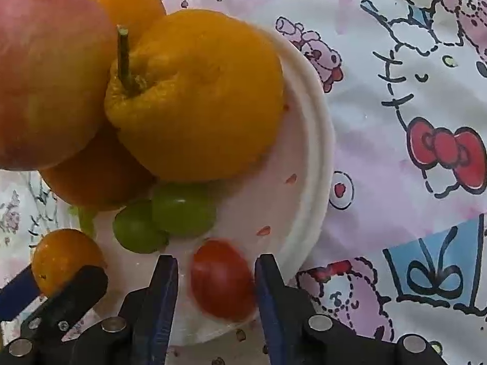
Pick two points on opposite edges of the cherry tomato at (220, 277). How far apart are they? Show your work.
True span ≈ 3.8 cm
Edges: (217, 238), (225, 321)
Span in the image = √((225 − 217)² + (321 − 238)²) = 83 px
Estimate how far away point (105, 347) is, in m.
0.067
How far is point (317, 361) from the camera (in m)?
0.068
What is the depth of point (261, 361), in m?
0.150
